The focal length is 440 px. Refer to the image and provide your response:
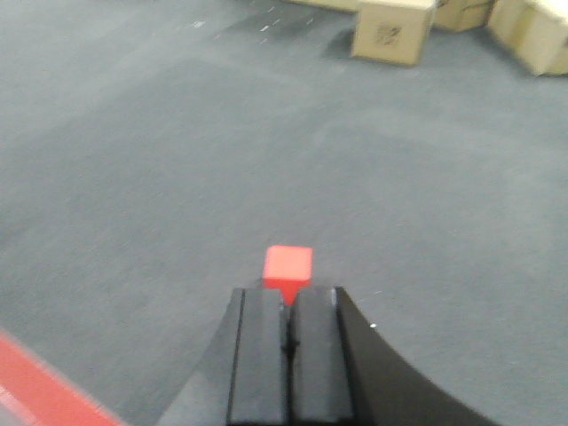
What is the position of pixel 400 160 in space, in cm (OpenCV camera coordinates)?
(14.6, -4.8, 54.9)

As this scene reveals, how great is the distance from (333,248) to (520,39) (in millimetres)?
615

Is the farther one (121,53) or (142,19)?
(142,19)

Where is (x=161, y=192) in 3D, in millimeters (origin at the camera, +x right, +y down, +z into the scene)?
(-135, -7, 484)

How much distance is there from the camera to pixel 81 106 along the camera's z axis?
2.050ft

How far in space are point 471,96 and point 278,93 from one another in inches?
11.84

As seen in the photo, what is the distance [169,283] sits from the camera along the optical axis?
38.6cm

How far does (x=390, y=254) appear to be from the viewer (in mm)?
423

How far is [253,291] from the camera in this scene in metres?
0.12

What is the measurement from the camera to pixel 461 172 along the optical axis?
0.53 m

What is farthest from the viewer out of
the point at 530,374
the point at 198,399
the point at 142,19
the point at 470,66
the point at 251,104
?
the point at 142,19

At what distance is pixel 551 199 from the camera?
0.50 m

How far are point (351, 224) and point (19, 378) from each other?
311 mm

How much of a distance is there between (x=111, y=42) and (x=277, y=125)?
16.41 inches

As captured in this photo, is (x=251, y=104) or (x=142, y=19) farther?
(x=142, y=19)

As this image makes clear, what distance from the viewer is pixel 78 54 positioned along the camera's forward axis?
767 millimetres

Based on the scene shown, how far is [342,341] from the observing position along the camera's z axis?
0.329ft

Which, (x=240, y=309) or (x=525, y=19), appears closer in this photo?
(x=240, y=309)

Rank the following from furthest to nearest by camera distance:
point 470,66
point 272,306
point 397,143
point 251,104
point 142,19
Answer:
1. point 142,19
2. point 470,66
3. point 251,104
4. point 397,143
5. point 272,306

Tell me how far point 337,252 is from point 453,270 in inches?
4.22

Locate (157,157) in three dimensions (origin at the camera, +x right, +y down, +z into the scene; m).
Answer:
(-0.154, -0.050, 0.535)

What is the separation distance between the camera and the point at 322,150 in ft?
1.83

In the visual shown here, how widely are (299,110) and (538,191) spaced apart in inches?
12.69
